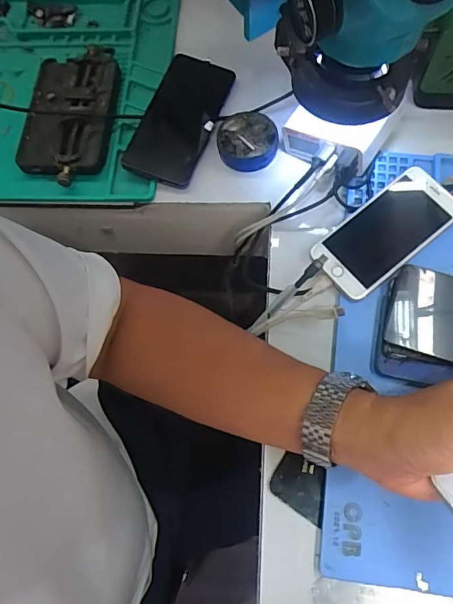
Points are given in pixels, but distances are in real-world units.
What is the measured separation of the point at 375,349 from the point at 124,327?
21.0cm

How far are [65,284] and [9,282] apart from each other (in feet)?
0.183

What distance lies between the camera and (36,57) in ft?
1.811

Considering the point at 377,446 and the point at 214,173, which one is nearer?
the point at 377,446

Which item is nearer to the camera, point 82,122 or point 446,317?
point 82,122

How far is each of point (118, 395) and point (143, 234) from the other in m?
0.192

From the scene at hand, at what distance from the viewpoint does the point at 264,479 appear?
35.8 cm

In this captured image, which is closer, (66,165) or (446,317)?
(66,165)

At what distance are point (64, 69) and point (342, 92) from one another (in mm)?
334

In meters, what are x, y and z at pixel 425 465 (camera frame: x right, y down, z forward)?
(0.117, 0.095, 0.261)

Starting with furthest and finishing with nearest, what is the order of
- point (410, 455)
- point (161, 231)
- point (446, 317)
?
point (446, 317)
point (161, 231)
point (410, 455)

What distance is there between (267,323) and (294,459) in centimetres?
11.4

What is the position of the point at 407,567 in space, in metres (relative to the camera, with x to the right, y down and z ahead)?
(0.131, 0.192, 0.323)

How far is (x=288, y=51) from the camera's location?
1.164 feet

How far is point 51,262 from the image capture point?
337mm

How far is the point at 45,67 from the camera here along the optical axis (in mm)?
519

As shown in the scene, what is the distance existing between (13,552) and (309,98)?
14.84 inches

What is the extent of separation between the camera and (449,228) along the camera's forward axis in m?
0.400

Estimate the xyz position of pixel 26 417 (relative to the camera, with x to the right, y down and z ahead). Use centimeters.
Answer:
(-13.1, 7.6, 30.2)

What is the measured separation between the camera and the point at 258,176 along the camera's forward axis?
0.455m

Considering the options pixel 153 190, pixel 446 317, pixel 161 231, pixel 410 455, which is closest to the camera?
pixel 410 455

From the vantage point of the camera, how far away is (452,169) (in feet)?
1.408

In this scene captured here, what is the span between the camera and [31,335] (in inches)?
12.10
